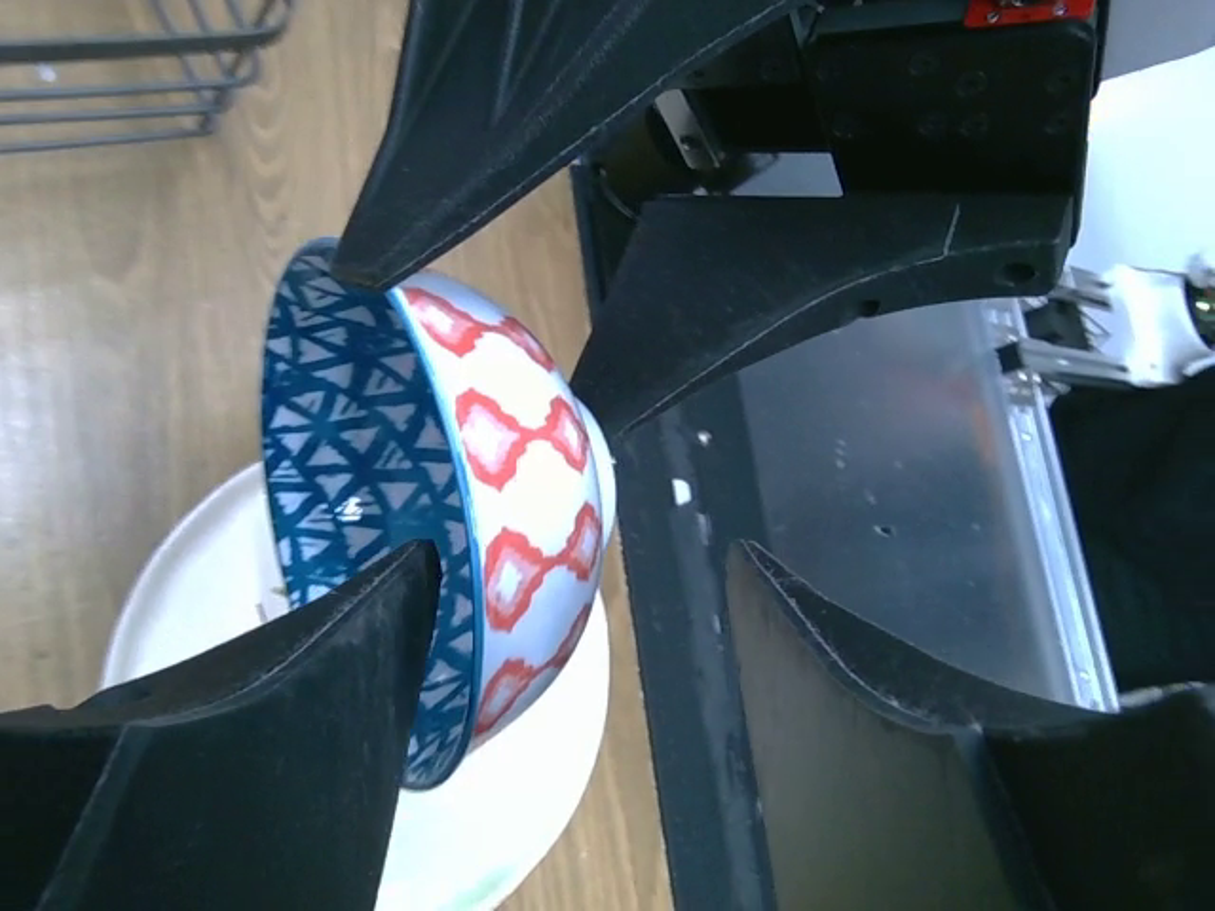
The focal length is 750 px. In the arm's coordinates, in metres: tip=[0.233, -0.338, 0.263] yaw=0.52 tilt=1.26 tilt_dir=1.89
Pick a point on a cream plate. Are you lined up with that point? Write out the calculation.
Cream plate: pixel (469, 836)
Spot straight below the gripper: (580, 558)
Offset right in the image ≈ 0.064 m, after correcting for the viewing angle (in raw pixels, the point is left of the landing spot)
Offset up in the image ≈ -0.081 m
Image right, in the arm's axes = (cos(yaw), sin(yaw)) = (cos(0.52), sin(0.52)) = (0.868, 0.497)
Image up, in the arm's axes = (-sin(yaw), cos(yaw)) = (-0.497, 0.868)
Move = offset right * image right + offset up * image up = 0.064 * (0.868, 0.497) + (-0.081) * (-0.497, 0.868) = (0.096, -0.038) m
Target = tip + move = (0.233, -0.338) + (0.096, -0.038) = (0.329, -0.376) m
Length of the move = sqrt(0.096^2 + (-0.038)^2) = 0.103 m
Lined up (within 0.02 m)? 0.103 >= 0.02, so no
